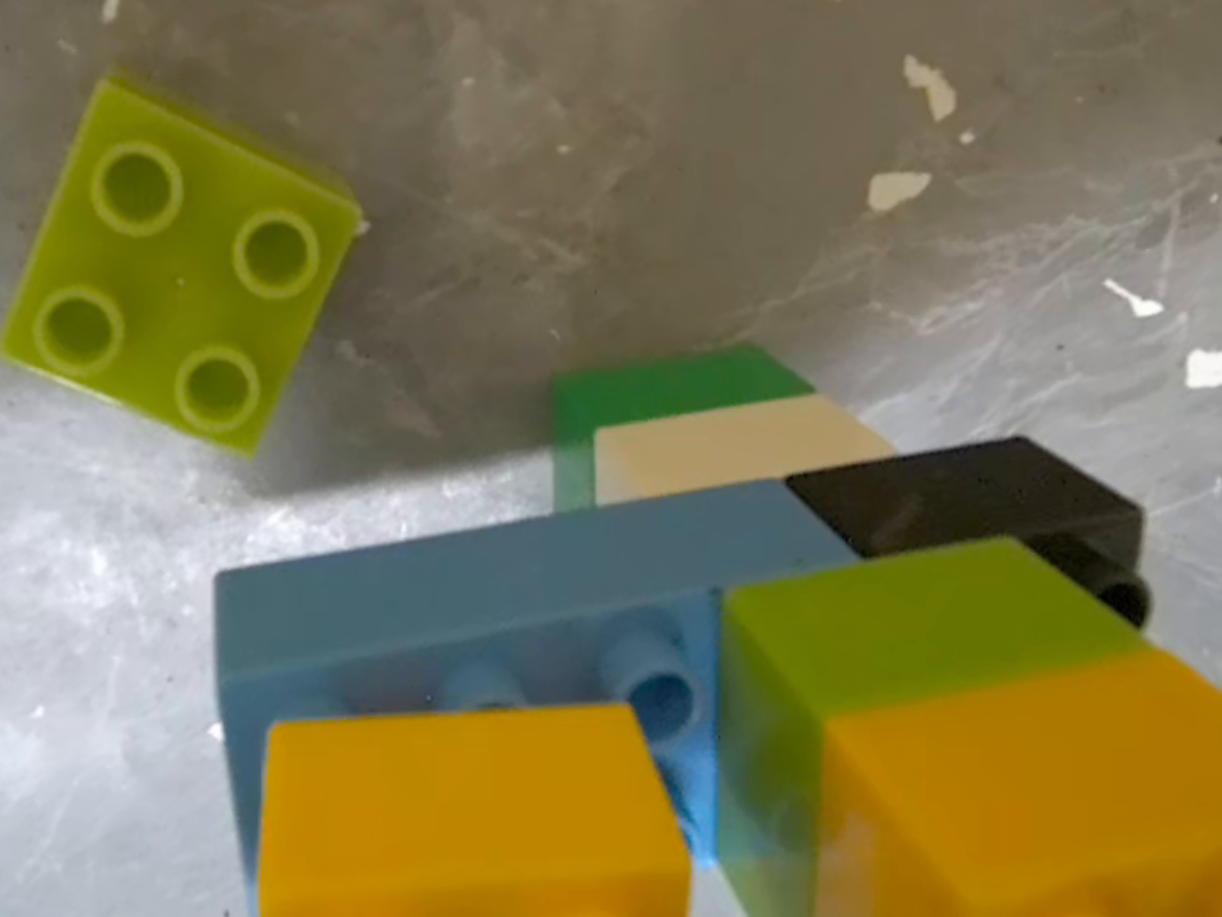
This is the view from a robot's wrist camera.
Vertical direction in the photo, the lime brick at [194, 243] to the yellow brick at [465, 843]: down.
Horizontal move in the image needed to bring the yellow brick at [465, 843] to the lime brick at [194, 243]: left.
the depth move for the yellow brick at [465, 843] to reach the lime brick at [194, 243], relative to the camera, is farther
